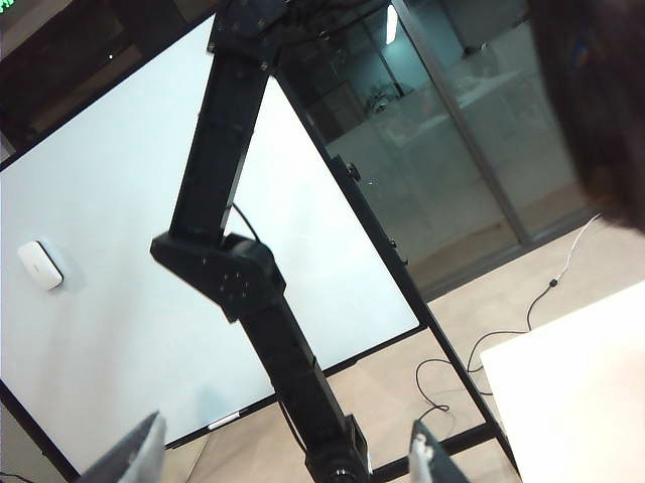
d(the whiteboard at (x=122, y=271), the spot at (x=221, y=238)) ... 2.8 feet
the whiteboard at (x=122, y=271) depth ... 3.9 feet
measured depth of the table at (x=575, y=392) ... 1.9 feet
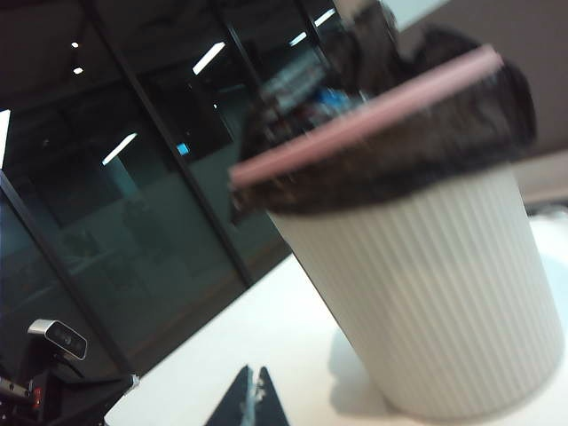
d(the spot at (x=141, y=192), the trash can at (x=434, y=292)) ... 10.0 feet
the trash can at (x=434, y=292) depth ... 1.0 feet
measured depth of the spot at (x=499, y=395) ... 1.1 feet
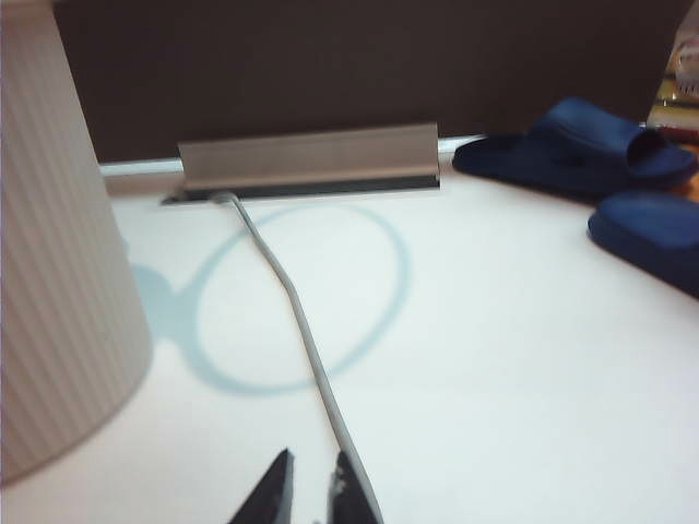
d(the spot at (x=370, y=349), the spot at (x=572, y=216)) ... 0.9 feet
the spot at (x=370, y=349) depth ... 1.2 feet
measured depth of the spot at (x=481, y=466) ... 0.9 feet
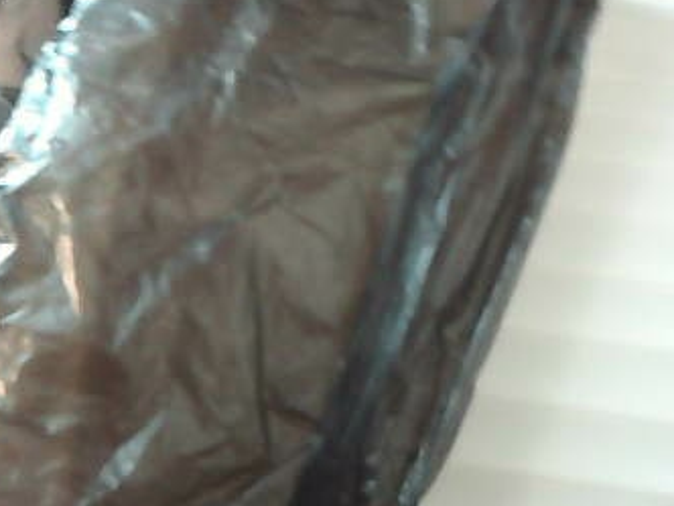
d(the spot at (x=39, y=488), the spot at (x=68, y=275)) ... 0.1 feet
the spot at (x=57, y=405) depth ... 0.4 feet
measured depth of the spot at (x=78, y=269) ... 0.4 feet
